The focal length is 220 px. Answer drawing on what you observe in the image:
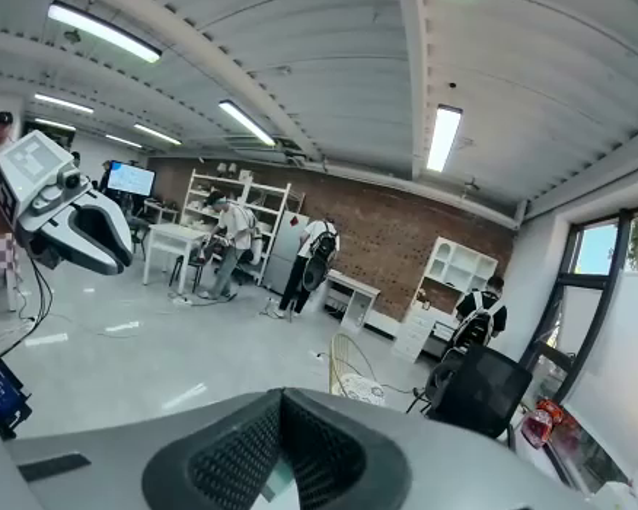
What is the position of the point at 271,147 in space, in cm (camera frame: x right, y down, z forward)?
(-93.0, -226.9, 438.7)

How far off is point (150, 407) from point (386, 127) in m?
3.923

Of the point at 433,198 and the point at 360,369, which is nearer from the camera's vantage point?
the point at 360,369

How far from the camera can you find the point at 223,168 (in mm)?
4843

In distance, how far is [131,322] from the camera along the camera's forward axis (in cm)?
164.4

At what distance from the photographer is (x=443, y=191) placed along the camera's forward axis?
363.7cm

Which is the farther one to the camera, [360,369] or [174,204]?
[174,204]

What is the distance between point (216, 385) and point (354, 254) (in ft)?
11.392

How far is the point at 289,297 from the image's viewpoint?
3.430 m

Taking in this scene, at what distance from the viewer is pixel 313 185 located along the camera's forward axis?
4728 millimetres

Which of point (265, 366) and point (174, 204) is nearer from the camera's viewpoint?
point (265, 366)

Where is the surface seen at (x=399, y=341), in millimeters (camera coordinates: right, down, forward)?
(1367, 1392, 3449)

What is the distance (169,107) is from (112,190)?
2.788 m

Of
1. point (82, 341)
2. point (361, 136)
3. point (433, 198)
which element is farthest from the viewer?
point (433, 198)

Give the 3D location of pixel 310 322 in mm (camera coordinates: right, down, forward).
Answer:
(-112, 1093, 3471)

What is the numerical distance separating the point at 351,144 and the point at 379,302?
2910 millimetres

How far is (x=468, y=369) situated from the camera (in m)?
1.320

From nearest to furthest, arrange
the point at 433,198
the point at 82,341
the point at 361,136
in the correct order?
1. the point at 82,341
2. the point at 361,136
3. the point at 433,198

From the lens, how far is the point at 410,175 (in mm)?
4063

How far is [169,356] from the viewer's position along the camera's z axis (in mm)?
1501

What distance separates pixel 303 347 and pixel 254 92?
3.520m

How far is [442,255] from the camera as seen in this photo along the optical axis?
369.1 cm

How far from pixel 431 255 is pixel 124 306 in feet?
14.886
